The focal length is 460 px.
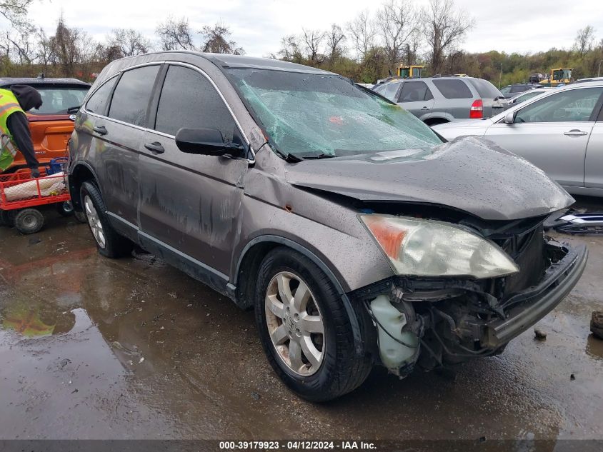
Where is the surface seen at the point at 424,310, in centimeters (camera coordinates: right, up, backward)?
(56, -38, -210)

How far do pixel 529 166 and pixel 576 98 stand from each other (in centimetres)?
419

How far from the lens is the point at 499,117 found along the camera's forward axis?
6608mm

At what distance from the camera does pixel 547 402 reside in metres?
2.50

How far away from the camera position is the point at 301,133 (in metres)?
2.74

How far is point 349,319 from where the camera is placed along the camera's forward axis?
2131mm

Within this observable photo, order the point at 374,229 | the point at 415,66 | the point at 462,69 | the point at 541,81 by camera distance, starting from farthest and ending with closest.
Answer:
1. the point at 462,69
2. the point at 541,81
3. the point at 415,66
4. the point at 374,229

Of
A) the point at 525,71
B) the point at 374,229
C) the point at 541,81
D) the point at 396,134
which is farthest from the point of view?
the point at 525,71

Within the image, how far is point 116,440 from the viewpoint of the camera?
2.26m

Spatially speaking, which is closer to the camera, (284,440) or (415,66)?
(284,440)

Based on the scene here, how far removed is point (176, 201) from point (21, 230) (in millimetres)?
3537

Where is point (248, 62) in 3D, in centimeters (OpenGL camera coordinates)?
(-38, 117, -331)

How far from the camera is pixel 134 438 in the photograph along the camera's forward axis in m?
2.28

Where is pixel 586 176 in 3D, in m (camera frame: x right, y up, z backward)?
(3.55, 0.62, -5.76)

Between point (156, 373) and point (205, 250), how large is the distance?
807mm

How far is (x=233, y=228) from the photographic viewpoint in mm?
2705

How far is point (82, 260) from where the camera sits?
4.77 m

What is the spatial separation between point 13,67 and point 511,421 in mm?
34307

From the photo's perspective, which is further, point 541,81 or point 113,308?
point 541,81

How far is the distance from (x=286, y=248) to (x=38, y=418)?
1582 millimetres

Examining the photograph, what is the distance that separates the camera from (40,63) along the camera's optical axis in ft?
104

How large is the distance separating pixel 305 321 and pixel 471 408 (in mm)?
1015

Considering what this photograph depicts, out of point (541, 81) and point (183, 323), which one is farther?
point (541, 81)
